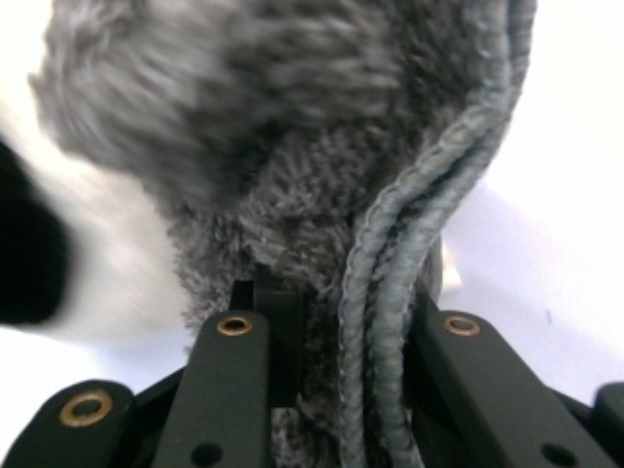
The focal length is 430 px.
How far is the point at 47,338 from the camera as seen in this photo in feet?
0.61

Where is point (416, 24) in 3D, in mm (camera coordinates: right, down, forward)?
(19, -38, 77)

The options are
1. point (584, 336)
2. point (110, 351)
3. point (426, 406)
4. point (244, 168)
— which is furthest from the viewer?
point (110, 351)

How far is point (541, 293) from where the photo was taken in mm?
138

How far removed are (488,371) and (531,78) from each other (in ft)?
0.44

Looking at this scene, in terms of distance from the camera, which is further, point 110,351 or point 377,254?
point 110,351

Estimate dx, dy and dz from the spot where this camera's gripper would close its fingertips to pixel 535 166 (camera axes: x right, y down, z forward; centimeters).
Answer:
(7.5, -3.0, 3.8)

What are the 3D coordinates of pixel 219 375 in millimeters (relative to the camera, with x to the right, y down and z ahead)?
(-13, 20, 60)

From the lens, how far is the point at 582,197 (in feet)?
0.47

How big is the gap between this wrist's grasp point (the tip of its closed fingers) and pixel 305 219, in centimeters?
2.8

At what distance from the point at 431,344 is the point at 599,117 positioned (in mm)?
125

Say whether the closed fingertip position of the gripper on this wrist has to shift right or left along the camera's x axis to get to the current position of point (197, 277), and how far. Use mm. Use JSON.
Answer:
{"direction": "left", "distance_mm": 34}

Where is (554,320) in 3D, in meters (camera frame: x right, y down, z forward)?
(0.075, 0.027, 0.135)

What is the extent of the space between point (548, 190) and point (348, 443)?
0.378 feet

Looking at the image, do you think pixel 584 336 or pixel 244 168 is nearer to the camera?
pixel 244 168

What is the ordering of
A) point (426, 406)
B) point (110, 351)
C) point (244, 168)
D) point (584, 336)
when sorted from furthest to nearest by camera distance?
point (110, 351) → point (584, 336) → point (244, 168) → point (426, 406)

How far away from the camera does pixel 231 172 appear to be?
0.09 meters

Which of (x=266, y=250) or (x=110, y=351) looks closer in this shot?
(x=266, y=250)

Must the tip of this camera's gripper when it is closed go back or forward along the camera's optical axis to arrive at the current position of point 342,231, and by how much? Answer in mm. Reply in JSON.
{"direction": "back", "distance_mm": 28}

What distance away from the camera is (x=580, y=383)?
12.8cm

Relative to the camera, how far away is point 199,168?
92 mm

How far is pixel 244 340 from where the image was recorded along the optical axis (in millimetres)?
69

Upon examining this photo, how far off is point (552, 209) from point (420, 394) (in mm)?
100

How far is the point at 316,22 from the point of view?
0.08 meters

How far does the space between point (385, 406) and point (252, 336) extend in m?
0.03

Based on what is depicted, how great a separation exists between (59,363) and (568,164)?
0.714ft

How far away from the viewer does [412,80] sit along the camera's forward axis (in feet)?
0.26
